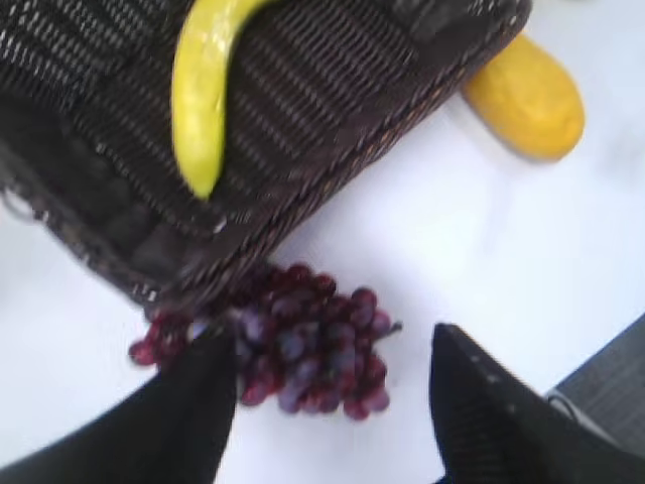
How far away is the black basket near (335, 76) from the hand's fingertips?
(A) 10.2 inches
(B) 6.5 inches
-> A
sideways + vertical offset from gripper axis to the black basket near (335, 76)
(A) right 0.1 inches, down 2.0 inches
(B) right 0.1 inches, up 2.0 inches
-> B
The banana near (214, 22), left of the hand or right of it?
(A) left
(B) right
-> A
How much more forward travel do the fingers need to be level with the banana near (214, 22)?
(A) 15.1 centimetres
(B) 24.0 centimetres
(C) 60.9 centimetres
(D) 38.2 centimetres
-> B
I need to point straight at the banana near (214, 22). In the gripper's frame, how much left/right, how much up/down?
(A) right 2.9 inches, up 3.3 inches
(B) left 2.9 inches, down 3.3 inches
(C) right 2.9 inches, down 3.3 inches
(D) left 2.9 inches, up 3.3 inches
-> D
